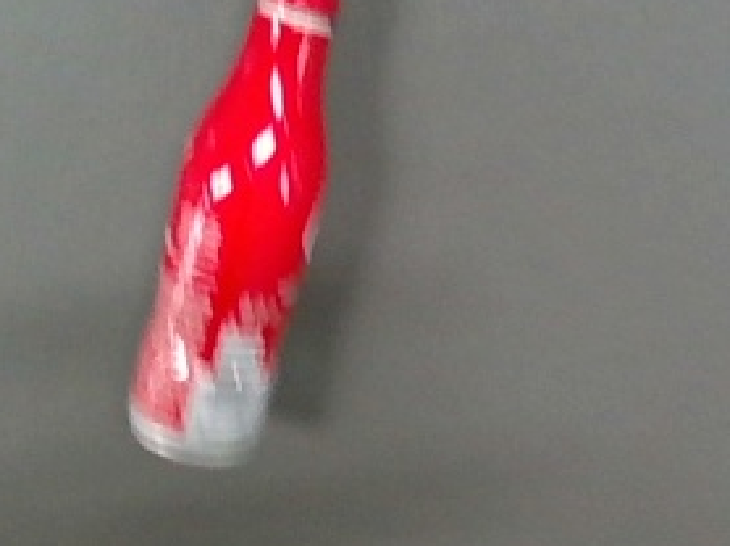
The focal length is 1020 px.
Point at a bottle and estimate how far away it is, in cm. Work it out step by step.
Pixel: (253, 174)
Opposite edges: (178, 191), (315, 226)
Size in pixels = √((315 - 178)² + (226 - 191)²) = 141 px
Real size ≈ 4.9 cm
Distance = focal length × real size / size in pixels = 1020 × 4.9 / 141 = 35.4 cm
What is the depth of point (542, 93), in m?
0.381
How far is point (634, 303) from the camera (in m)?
0.409
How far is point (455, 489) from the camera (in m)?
0.436
